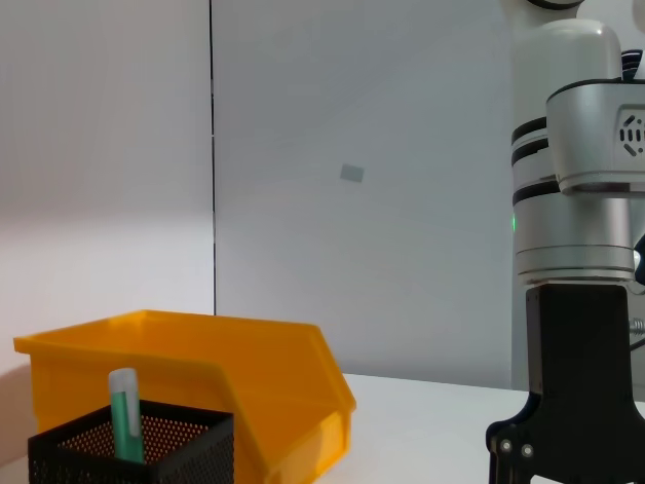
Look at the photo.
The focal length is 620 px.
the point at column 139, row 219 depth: 70.6 centimetres
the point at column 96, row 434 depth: 33.6 centimetres
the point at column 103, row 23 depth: 64.5 centimetres
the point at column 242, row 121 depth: 85.7 centimetres
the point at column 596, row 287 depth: 28.9 centimetres
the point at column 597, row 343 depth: 28.5 centimetres
